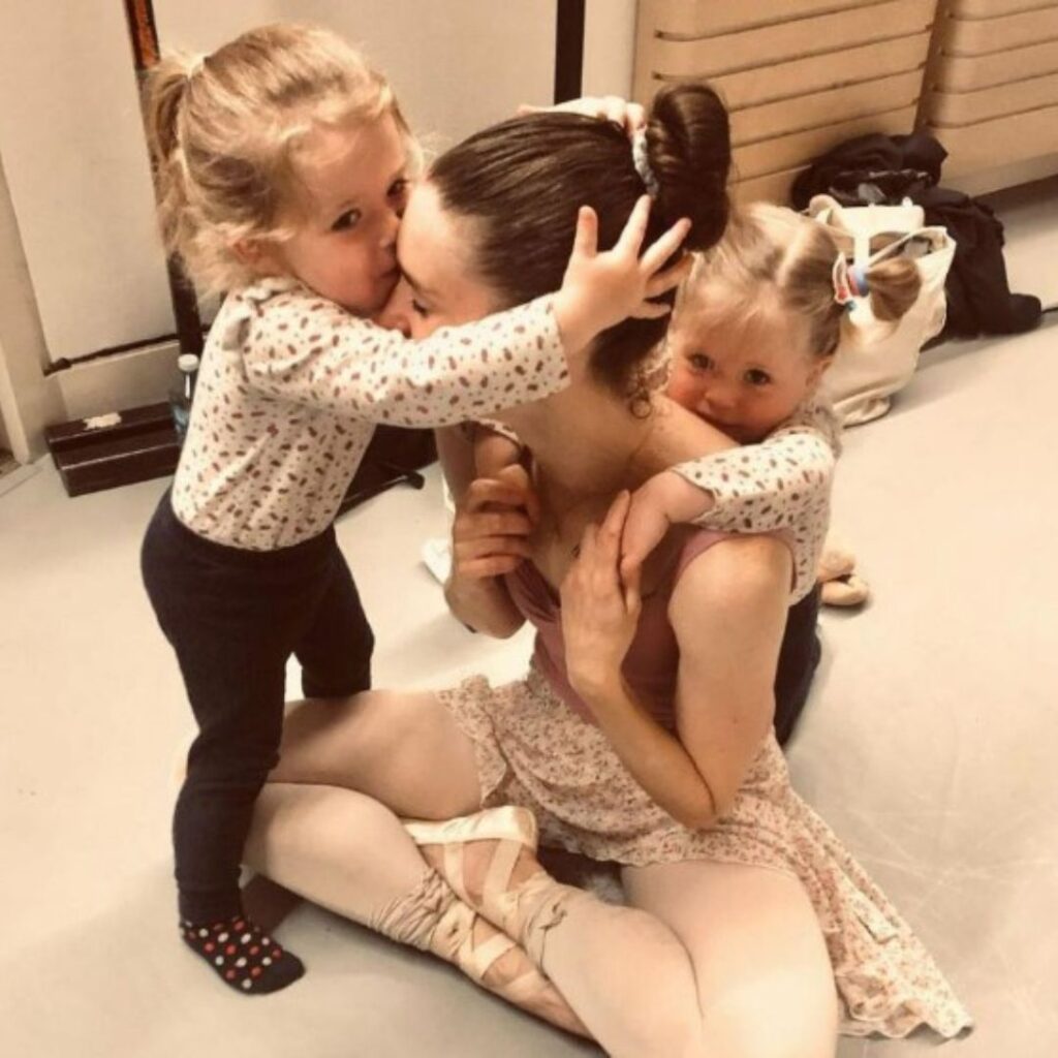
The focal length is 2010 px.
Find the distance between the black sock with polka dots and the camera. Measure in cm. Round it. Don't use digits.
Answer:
Two hundred thirty-four centimetres
